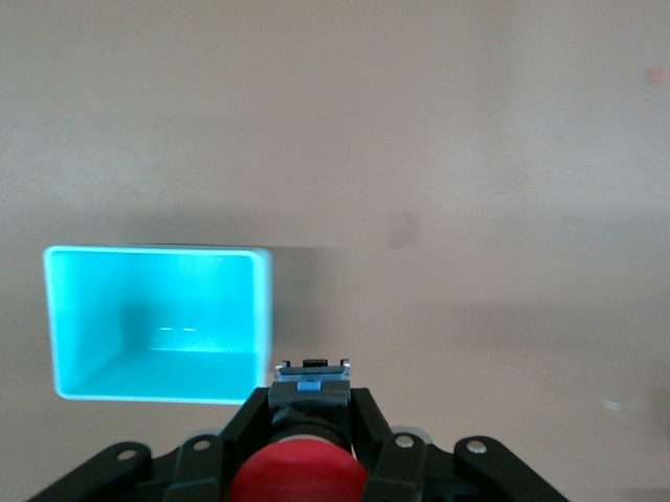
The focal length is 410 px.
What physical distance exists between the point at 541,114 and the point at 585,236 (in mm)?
106

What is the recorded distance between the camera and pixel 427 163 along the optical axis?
12.72 inches

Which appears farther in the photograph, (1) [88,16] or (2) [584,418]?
(2) [584,418]

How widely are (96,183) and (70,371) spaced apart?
0.482 feet

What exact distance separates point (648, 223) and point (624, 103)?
0.10 metres

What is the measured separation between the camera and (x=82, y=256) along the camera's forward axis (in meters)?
0.29

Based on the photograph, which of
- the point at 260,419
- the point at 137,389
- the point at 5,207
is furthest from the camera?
the point at 5,207

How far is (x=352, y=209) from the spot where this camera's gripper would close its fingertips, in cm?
19.4

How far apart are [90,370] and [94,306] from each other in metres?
0.05

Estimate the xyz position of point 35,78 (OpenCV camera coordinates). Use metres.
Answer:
(-0.236, -0.138, 0.314)

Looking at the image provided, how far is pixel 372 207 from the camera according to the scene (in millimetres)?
329

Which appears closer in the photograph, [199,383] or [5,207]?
[199,383]

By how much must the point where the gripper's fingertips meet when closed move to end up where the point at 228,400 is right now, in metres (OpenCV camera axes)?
(-0.066, 0.039, 0.119)

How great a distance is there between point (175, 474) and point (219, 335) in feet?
0.84

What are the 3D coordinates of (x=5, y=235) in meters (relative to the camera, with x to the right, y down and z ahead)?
(-0.275, -0.016, 0.333)

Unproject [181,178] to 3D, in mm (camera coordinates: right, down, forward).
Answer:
(-126, -62, 325)

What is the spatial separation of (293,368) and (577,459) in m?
0.34

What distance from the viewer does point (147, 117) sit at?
0.32 meters

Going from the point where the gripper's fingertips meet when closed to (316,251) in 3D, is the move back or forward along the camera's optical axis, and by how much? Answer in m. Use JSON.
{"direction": "forward", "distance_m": 0.170}

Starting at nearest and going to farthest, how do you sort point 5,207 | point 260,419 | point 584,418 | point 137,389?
point 260,419
point 137,389
point 5,207
point 584,418

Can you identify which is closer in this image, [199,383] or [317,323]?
[199,383]

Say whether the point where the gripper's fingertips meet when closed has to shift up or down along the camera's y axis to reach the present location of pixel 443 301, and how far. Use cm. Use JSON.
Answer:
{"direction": "up", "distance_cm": 2.3}

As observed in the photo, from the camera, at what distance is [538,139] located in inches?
12.58

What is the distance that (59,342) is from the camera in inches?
10.85

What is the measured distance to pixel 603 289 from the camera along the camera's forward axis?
339 mm

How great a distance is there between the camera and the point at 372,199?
0.33 meters

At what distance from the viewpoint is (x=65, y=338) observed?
281 millimetres
